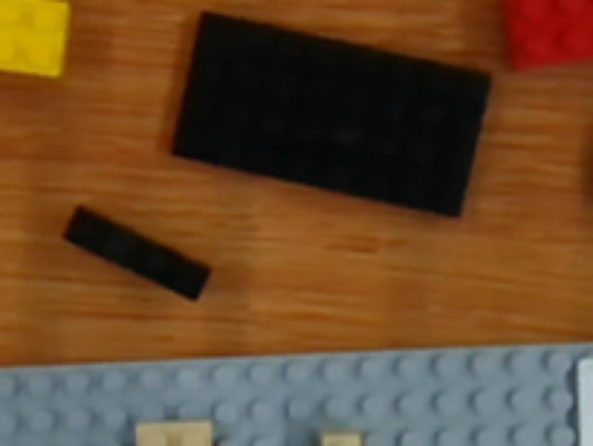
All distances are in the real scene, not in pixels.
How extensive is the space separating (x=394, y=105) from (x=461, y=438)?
7.3cm

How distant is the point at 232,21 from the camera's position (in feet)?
0.914

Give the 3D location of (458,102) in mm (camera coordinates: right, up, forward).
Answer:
(35, 26, 283)

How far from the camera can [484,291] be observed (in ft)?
0.952

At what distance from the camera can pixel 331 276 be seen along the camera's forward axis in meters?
0.288

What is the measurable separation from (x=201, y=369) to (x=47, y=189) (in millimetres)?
52

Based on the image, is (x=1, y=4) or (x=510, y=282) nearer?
(x=1, y=4)

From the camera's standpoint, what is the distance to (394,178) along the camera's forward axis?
0.282 metres

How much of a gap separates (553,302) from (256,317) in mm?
65

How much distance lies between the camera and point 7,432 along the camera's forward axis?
0.282 metres

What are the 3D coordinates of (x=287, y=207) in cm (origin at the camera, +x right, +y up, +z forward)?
(-0.2, 0.3, 28.6)

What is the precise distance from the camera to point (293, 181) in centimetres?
28.1

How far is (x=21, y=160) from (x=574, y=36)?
120 millimetres

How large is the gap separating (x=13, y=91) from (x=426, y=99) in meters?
0.090

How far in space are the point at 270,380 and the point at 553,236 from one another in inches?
2.73

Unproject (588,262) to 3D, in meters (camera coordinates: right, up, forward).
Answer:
(0.063, -0.008, 0.292)

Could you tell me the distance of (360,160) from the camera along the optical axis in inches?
11.09

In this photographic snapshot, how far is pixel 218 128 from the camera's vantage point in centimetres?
27.9

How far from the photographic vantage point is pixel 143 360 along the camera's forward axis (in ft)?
0.932

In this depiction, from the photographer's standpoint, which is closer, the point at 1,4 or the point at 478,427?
the point at 1,4
